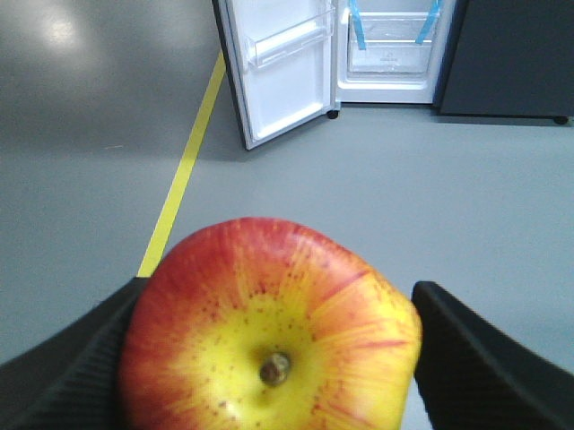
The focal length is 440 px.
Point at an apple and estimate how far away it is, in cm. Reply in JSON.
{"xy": [265, 329], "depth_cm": 9.8}
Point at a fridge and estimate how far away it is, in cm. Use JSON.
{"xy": [303, 57], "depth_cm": 141.7}
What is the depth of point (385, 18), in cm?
148.1
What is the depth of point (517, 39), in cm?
136.3
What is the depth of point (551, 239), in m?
1.31
